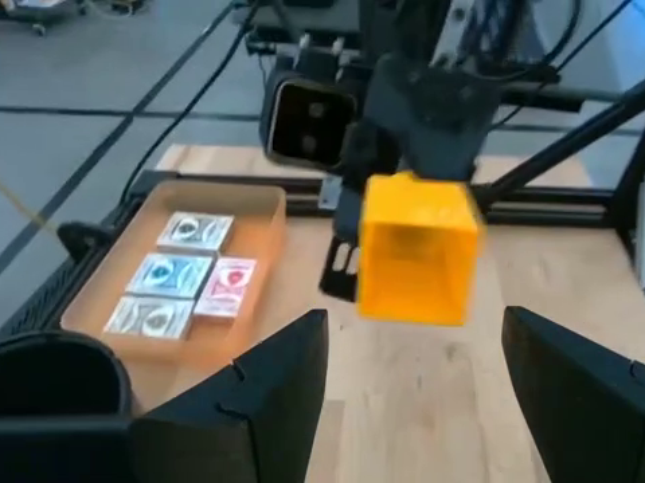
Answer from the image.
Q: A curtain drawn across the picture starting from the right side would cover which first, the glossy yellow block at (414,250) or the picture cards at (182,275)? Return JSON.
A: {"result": "the glossy yellow block"}
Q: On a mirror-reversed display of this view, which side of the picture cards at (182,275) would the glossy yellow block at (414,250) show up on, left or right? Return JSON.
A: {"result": "left"}
